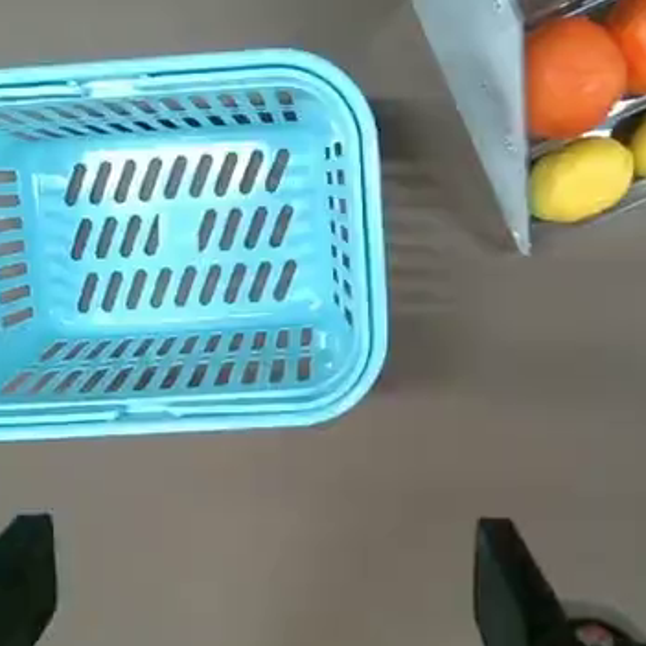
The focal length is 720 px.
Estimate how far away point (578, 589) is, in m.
0.667
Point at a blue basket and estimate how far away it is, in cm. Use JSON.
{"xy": [126, 245], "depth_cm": 62.2}
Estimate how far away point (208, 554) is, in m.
0.668
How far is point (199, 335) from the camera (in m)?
0.602
